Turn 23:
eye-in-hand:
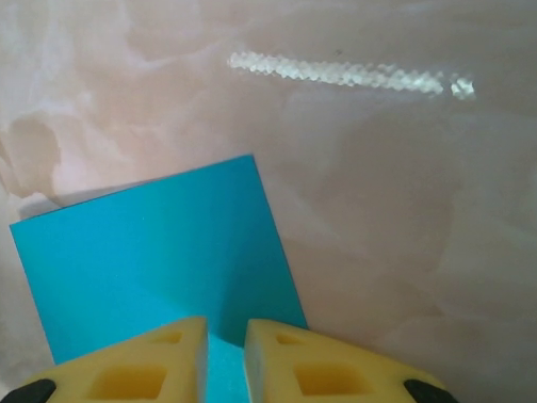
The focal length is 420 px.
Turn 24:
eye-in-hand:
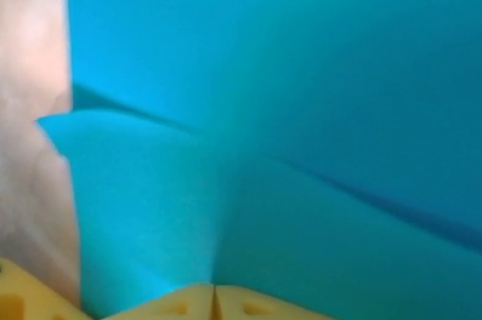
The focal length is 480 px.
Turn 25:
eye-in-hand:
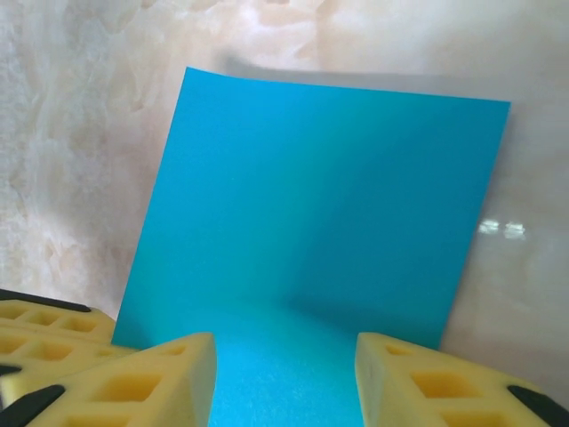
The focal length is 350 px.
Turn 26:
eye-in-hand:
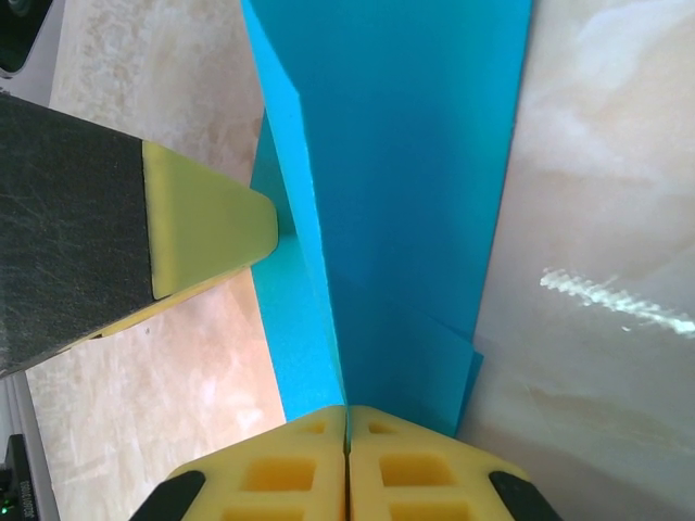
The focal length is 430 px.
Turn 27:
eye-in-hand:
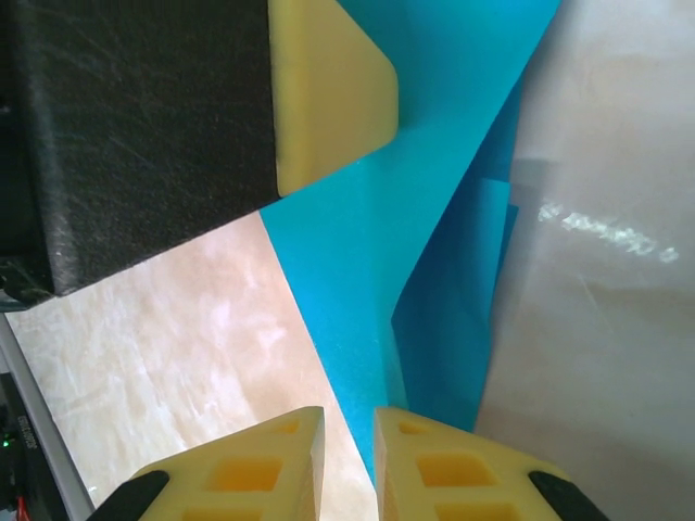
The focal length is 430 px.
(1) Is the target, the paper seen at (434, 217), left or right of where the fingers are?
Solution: right
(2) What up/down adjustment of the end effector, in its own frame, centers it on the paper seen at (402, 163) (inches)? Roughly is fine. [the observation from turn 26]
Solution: 2 up
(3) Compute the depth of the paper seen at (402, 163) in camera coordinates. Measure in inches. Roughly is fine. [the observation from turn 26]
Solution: 3
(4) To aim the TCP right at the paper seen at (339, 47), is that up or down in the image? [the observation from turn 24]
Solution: up
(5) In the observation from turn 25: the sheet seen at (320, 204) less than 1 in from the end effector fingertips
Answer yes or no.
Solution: No
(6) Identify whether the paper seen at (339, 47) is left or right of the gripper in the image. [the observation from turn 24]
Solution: right
